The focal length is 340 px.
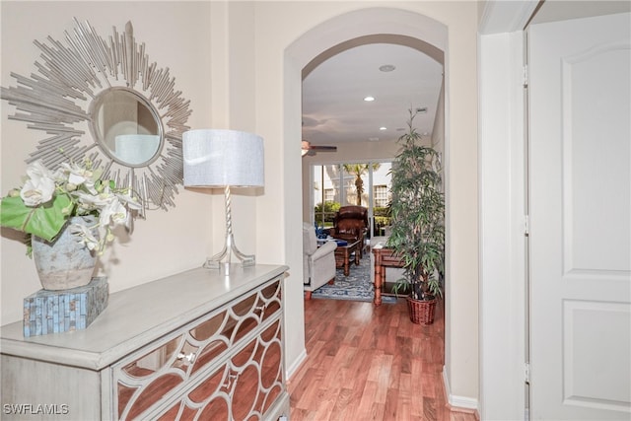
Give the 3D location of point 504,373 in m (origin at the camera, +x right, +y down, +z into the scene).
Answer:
(1.01, 0.87, 1.81)

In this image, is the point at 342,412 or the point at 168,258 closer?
the point at 168,258

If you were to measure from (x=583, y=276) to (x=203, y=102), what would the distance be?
2.25 metres

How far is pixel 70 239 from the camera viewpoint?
0.99 m

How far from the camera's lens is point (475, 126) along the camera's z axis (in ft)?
6.48

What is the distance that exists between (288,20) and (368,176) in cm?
722

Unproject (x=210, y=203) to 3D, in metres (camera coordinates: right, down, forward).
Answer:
(-0.64, -0.04, 2.09)

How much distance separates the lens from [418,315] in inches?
138

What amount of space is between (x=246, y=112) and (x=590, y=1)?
1884 millimetres

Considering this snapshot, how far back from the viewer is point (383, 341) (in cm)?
308

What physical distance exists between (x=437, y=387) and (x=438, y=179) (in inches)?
76.1

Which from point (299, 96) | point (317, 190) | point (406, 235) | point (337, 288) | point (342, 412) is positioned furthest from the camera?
point (317, 190)

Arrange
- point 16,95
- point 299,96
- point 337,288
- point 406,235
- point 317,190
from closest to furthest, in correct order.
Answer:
point 16,95, point 299,96, point 406,235, point 337,288, point 317,190

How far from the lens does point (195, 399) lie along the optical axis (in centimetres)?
117

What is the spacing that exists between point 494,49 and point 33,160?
83.9 inches

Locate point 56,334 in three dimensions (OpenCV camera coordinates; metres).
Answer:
(-0.70, 0.34, 0.92)

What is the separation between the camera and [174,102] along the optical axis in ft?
5.83

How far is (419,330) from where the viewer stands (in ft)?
11.0

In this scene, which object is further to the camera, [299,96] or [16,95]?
[299,96]

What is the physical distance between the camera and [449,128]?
2.07 metres

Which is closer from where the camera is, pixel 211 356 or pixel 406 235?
pixel 211 356

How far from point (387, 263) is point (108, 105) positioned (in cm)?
344

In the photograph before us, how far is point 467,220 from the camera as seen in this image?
201 centimetres
